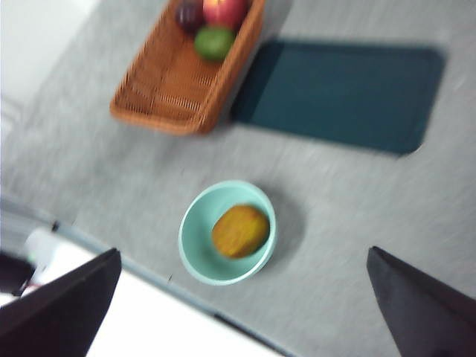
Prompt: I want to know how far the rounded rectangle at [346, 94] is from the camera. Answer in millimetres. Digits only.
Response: 449

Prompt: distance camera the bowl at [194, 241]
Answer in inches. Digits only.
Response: 16.3

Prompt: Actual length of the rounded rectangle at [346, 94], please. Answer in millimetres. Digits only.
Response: 262

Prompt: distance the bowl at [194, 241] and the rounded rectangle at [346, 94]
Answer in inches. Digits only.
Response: 10.9

